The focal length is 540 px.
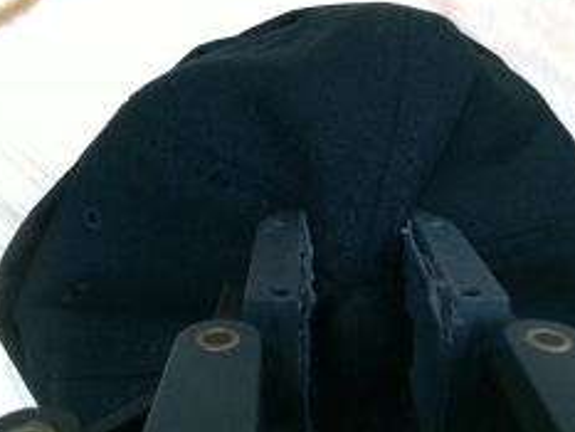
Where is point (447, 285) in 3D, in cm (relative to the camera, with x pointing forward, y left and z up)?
(7.9, -2.4, -1.0)

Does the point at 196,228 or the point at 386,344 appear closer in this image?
the point at 386,344

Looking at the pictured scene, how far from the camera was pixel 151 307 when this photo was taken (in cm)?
12.9

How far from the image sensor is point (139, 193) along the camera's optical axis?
12.7cm

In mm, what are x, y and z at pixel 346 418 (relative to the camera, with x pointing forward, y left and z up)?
(103, -12, -39)

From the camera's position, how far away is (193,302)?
0.415ft

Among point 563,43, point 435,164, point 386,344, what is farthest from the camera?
point 563,43

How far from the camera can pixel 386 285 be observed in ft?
0.34

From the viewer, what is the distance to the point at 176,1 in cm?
22.1

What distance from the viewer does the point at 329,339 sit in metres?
0.10

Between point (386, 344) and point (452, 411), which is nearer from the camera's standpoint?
point (452, 411)

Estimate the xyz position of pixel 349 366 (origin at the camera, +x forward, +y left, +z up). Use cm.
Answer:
(9.9, -1.2, -2.8)

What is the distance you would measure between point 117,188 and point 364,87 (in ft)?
0.20

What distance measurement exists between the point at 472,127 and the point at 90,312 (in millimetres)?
103

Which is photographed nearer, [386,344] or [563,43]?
[386,344]

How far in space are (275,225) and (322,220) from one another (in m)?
0.01

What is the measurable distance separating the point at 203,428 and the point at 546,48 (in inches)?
8.58

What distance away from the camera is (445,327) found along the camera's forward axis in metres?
0.08

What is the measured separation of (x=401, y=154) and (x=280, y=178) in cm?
2.7

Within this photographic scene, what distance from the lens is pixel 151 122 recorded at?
0.406 feet

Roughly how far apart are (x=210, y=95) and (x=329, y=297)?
2.09 inches

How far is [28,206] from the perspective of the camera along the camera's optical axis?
0.21m

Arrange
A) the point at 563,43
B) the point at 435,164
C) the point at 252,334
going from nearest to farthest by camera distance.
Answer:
the point at 252,334 < the point at 435,164 < the point at 563,43
